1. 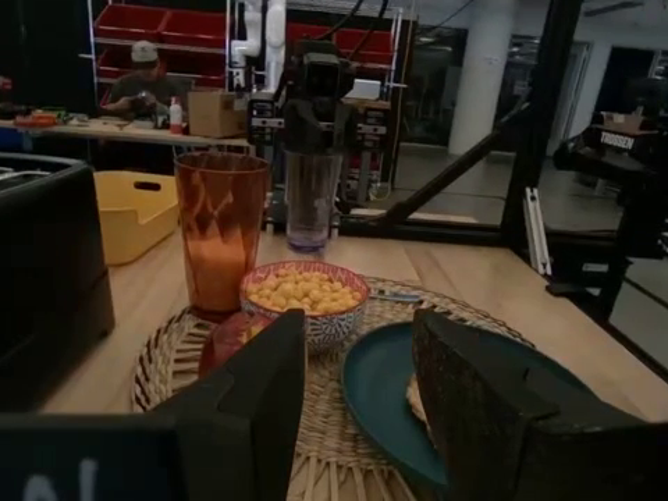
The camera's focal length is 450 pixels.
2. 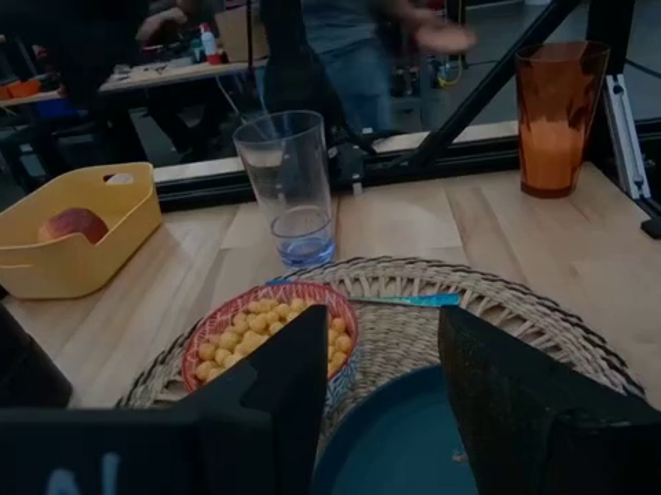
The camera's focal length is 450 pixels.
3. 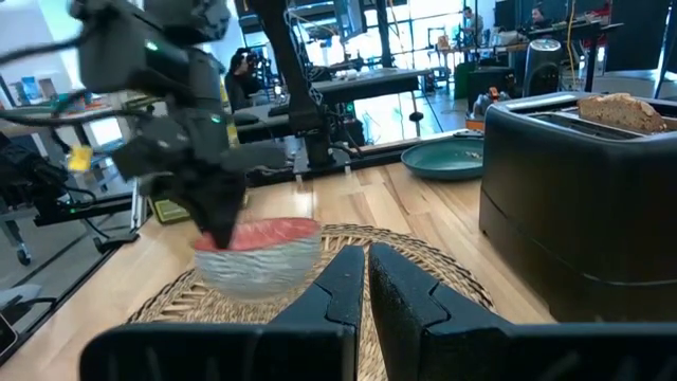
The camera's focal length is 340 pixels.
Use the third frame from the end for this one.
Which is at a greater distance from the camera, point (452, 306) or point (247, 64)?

Point (247, 64).

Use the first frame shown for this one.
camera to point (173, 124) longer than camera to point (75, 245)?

Yep.

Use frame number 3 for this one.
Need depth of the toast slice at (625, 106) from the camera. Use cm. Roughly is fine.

Roughly 27 centimeters.

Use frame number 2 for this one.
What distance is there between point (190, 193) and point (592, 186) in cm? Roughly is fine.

Roughly 53 centimeters.

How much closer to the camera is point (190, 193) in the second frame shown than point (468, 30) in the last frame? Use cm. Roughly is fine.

389 centimeters.

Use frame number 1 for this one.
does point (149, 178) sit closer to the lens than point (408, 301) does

Nope.

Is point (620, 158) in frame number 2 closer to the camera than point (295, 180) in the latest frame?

Yep.

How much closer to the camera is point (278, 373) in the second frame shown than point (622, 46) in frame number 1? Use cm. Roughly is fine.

454 centimeters.

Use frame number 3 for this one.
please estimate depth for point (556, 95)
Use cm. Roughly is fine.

Roughly 38 centimeters.

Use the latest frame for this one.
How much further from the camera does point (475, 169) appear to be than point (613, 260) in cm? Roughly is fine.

Roughly 34 centimeters.

